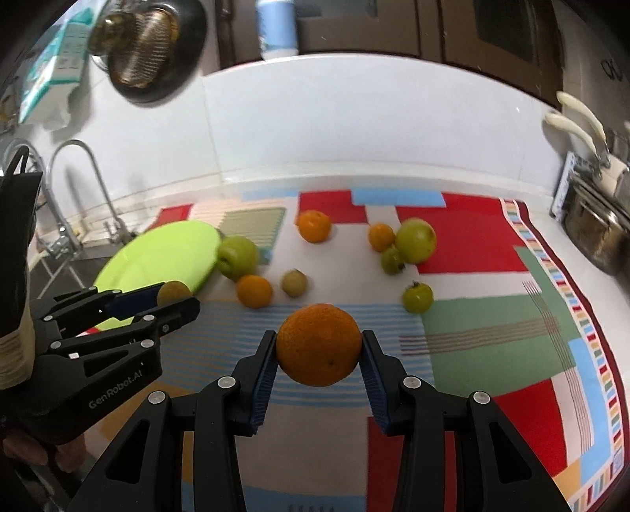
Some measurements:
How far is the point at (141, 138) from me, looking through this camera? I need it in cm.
About 32.9 cm.
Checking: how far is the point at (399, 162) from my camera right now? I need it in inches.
About 14.4 in.
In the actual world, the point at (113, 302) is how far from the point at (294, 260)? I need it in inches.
About 7.9 in.
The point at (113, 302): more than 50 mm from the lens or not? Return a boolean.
True
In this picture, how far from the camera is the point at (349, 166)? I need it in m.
About 0.375 m.
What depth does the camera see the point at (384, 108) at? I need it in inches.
About 12.0 in.
